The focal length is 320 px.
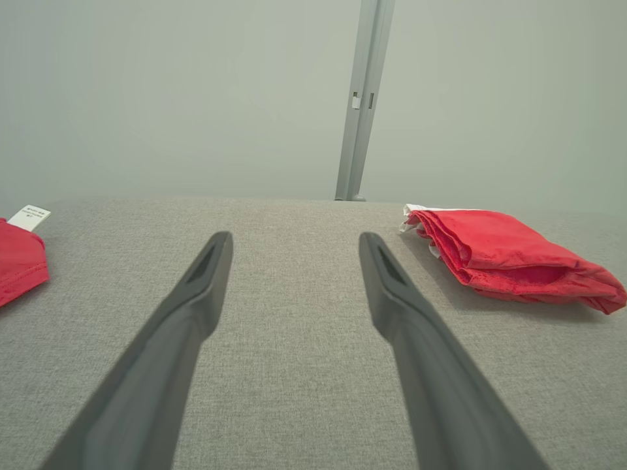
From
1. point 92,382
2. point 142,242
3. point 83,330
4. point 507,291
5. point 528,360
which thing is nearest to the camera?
point 92,382

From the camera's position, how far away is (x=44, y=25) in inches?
22.08

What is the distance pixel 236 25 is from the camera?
62.3cm

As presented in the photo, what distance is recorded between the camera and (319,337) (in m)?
0.262

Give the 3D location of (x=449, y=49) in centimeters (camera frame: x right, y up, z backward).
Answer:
(30.3, 41.5, -71.7)

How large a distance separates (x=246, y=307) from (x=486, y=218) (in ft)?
0.929

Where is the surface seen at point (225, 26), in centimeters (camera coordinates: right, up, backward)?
(-17.9, 42.9, -62.0)

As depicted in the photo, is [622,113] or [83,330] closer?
[83,330]

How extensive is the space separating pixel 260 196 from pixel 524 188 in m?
0.729

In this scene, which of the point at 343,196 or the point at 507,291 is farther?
the point at 343,196

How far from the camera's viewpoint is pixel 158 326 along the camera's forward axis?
0.067 meters

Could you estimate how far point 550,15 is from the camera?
2.319 feet

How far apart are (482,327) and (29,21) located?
918mm

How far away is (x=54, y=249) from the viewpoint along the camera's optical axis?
324 millimetres

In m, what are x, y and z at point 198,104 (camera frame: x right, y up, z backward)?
(-0.257, 0.295, -0.686)

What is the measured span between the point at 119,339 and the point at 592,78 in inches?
43.23

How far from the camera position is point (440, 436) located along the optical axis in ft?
0.194

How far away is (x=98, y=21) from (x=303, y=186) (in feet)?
1.847

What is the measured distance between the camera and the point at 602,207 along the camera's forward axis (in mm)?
988

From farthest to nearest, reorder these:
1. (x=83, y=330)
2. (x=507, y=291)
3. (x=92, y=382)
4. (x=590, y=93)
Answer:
(x=590, y=93)
(x=507, y=291)
(x=83, y=330)
(x=92, y=382)

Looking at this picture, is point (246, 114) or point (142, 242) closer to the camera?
point (142, 242)

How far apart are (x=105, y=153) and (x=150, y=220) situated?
459 millimetres

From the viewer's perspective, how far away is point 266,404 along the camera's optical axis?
213mm
